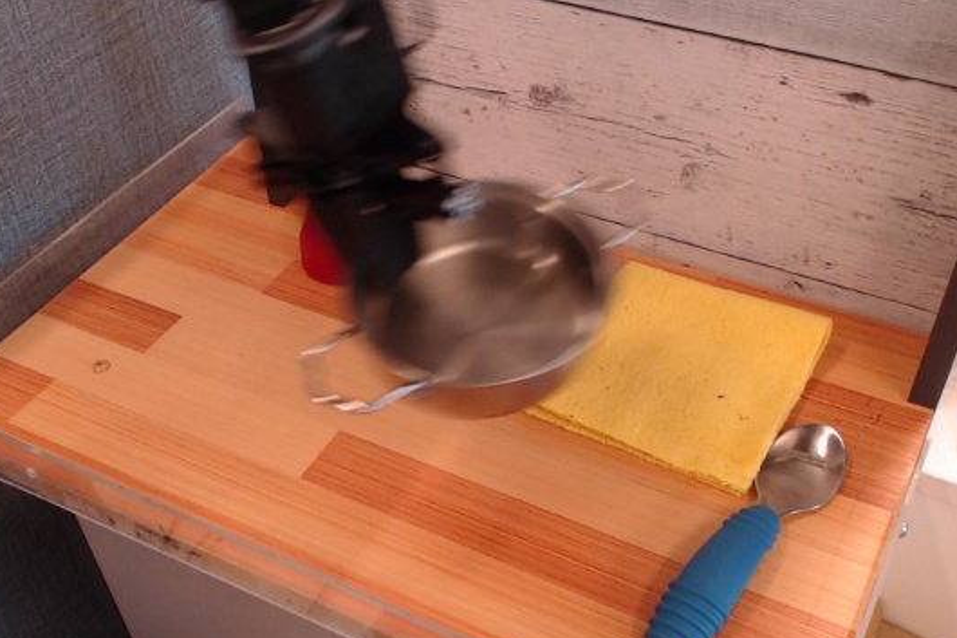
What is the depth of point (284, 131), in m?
0.411
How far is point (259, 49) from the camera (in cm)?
36.0
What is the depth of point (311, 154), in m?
0.397
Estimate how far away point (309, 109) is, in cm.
38.2
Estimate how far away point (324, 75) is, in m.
0.374
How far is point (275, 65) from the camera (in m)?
0.375
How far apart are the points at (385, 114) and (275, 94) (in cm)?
3.9
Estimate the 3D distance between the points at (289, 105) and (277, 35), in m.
0.032
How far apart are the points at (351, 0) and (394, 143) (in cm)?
5.0
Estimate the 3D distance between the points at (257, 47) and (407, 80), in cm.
6.6
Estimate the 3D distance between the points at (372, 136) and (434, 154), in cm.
2.6
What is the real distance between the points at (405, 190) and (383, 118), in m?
0.027
